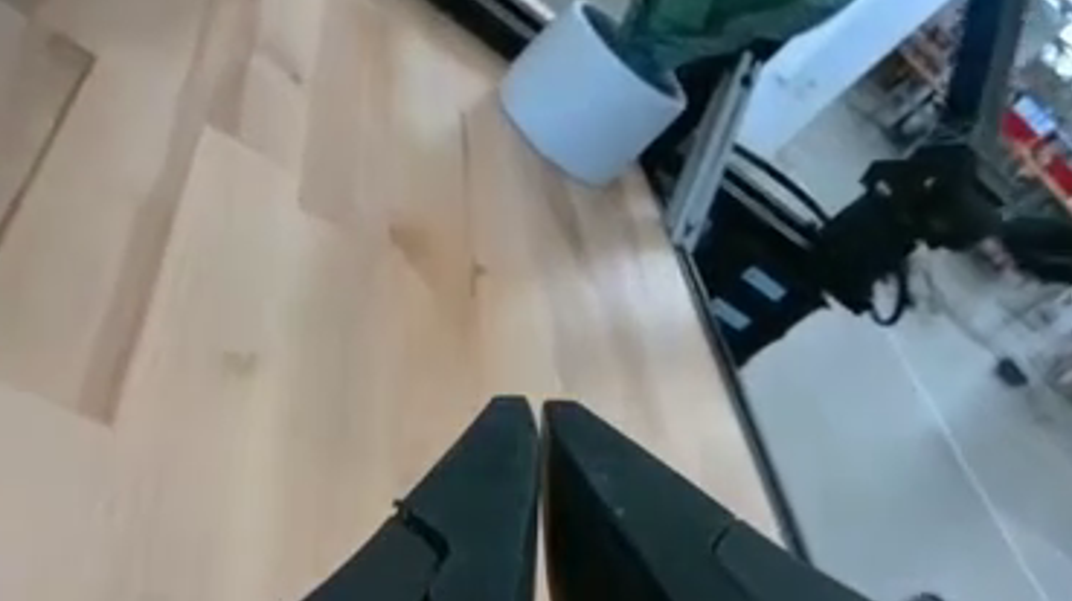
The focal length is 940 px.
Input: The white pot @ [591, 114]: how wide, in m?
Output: around 0.092 metres
